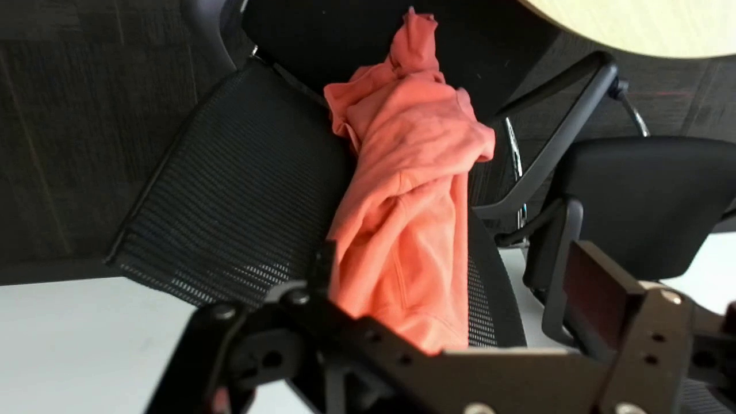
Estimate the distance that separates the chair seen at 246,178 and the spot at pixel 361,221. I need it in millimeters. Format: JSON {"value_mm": 119}
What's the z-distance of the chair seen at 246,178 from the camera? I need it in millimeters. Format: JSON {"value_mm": 411}
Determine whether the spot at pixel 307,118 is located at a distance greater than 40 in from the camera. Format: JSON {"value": false}
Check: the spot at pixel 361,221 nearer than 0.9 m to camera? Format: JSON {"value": true}
